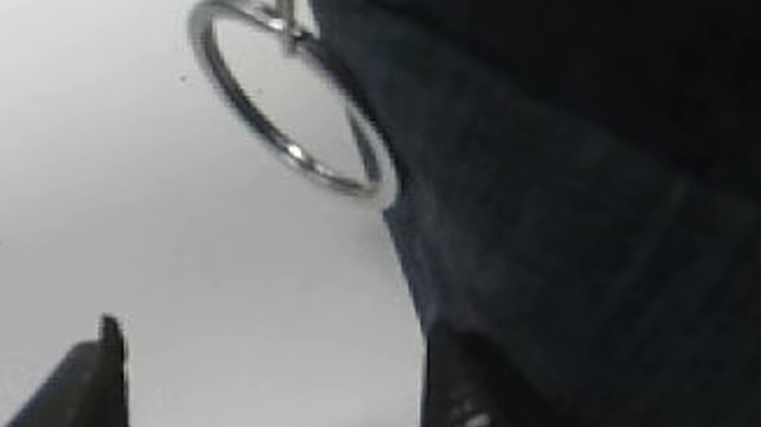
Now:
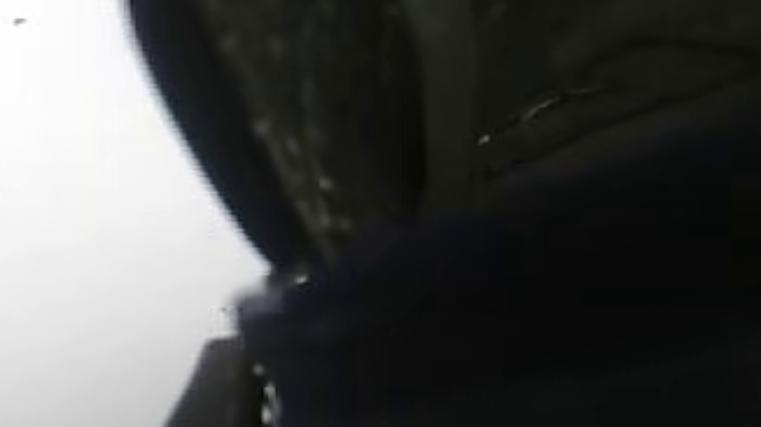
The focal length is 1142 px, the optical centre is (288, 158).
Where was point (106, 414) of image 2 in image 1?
[65, 171]
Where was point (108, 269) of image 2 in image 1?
[69, 41]
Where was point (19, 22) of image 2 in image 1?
out of view
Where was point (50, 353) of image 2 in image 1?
[8, 116]
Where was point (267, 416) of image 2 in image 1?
on the gripper
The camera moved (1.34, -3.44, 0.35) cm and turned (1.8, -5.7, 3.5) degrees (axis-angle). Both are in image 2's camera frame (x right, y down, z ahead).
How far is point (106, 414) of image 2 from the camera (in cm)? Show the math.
Same point in image 1: (65, 171)
Lens distortion: small
Corrected for the turn = (65, 171) rotated by (-1.8, 5.7, -3.5) degrees = (183, 216)
Disparity in y = 216 - 414 = -198 px
Pixels from centre = 216 - 158 = 58 px
Depth = (focal length × move down - pixels from centre × move ahead) / disparity = (1142 × (-3.44) - 58 × 0.35) / (-198) = (-3928.48 - 20.3) / (-198) = -3948.78 / (-198) = 19.9 cm
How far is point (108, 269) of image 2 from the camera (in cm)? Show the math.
Same point in image 1: (69, 41)
Lens distortion: small
Corrected for the turn = (69, 41) rotated by (-1.8, 5.7, -3.5) degrees = (180, 88)
Disparity in y = 88 - 269 = -181 px
Pixels from centre = 88 - 158 = -70 px
Depth = (focal length × move down - pixels from centre × move ahead) / disparity = (1142 × (-3.44) - (-70) × 0.35) / (-181) = (-3928.48 - (-24.5)) / (-181) = -3903.98 / (-181) = 21.6 cm
